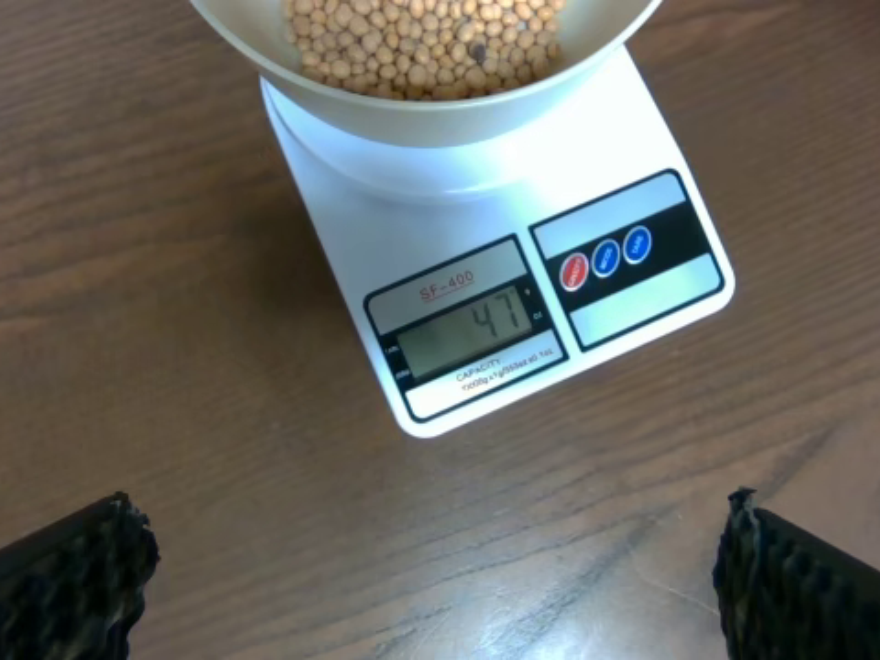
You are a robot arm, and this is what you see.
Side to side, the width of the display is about 0.8 inches.
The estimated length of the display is 2.0 inches.
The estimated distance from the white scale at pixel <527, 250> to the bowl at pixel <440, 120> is 3.4 inches.
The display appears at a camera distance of 9.5 inches.
